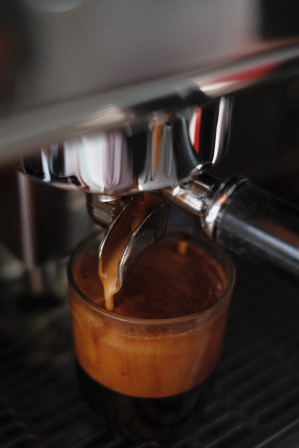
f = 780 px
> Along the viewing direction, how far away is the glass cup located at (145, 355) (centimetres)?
28.8 cm
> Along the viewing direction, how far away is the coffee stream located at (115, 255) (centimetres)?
27.5 cm
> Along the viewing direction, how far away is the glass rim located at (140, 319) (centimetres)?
28.0 cm
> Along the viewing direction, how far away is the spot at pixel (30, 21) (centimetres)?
23.9 cm
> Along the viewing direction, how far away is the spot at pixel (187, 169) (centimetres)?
23.9 cm
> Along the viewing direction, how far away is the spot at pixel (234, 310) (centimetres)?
36.5 cm
